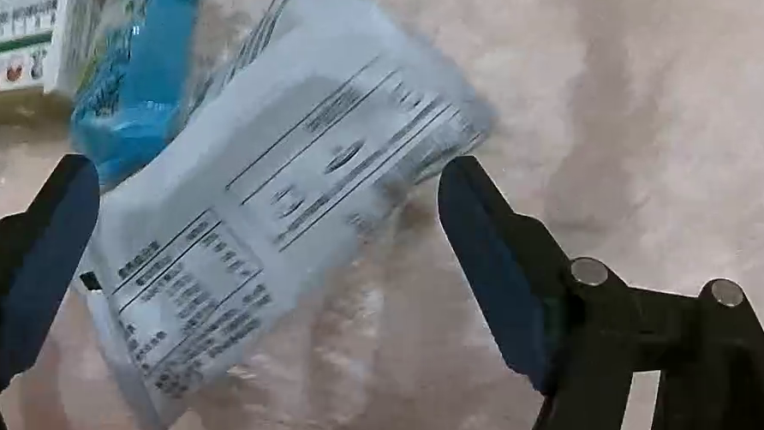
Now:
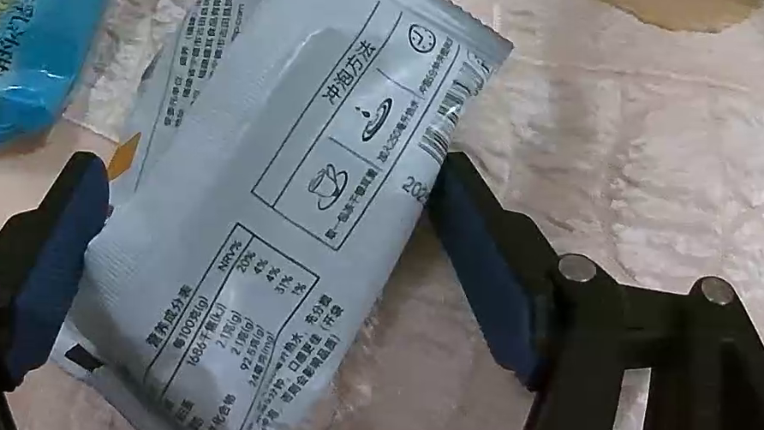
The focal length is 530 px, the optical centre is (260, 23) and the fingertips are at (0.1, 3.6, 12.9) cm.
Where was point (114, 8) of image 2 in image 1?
[197, 36]
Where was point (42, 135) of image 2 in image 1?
[150, 161]
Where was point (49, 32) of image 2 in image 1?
[148, 69]
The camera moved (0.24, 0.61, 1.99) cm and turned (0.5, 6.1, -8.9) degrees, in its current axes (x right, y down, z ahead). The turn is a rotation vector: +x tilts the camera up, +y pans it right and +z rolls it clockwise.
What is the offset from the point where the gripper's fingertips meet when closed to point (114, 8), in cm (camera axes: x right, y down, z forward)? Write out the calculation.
Same point in image 1: (197, 36)
Lens distortion: too large to triangulate
Depth by eye ~ 16.3 cm
Right of the camera = (x - centre x) * depth / focal length = (114 - 260) * 16.3 / 530 = -4.5 cm
Down from the camera = (y - centre y) * depth / focal length = (8 - 23) * 16.3 / 530 = -0.5 cm
Offset = (right, down, depth) - fingertips = (-4.5, -0.5, 16.3) - (0.1, 3.6, 12.9) = (-4.6, -4.1, 3.4) cm
Is that point where the fingertips would close? no
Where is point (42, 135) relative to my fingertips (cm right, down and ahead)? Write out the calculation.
Same point in image 1: (150, 161)
Lens distortion: too large to triangulate
Depth by eye ~ 14.7 cm
Right of the camera ~ -6.5 cm
Down from the camera ~ 3.4 cm
Offset = (right, down, depth) - fingertips = (-6.5, 3.4, 14.7) - (0.1, 3.6, 12.9) = (-6.6, -0.2, 1.8) cm
Is that point where the fingertips would close? no
